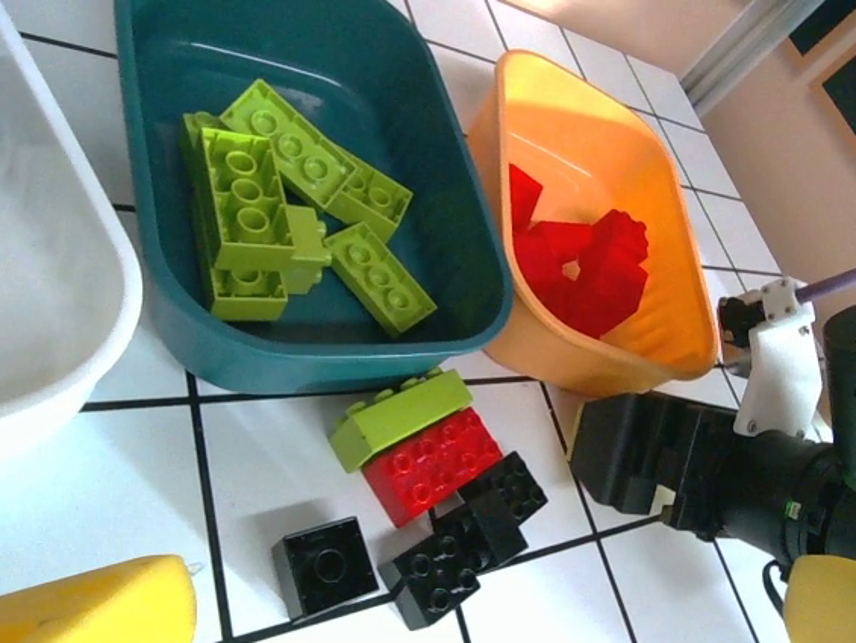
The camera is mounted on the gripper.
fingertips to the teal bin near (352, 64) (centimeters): 36.8
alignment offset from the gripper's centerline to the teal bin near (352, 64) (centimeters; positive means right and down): [-8.3, -7.6]
